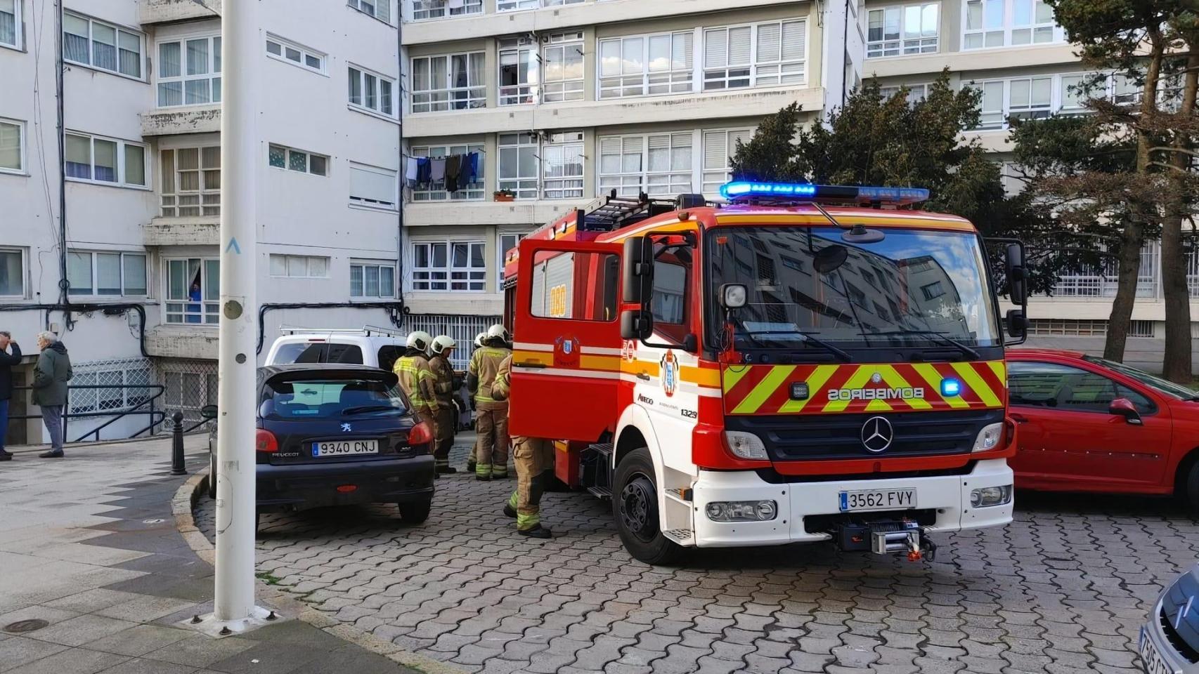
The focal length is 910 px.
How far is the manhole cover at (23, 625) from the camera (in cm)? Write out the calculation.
Edges: (3, 629), (49, 622)
Actual size ≈ 26.4 cm
Size in the image = √((49 - 3)² + (629 - 622)²) = 47 px
Distance = focal length · actual size / size in the image = 910 · 26.4 / 47 = 511.1 cm
